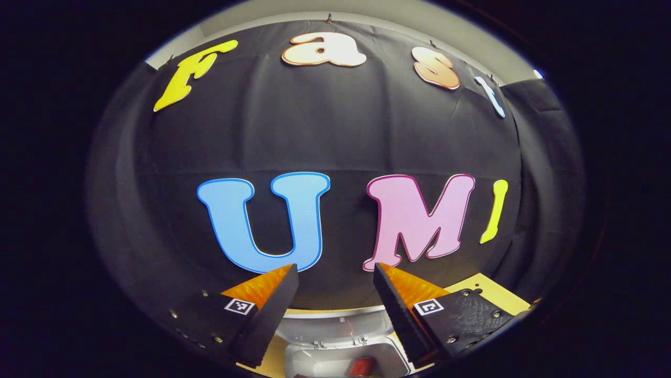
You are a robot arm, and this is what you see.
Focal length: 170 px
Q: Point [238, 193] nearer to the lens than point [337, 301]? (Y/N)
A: Y
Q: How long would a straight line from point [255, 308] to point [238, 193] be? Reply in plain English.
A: The actual distance between point [255, 308] and point [238, 193] is close to 350 mm.
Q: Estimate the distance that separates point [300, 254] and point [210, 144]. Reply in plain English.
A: From point [300, 254] to point [210, 144] it is 398 mm.
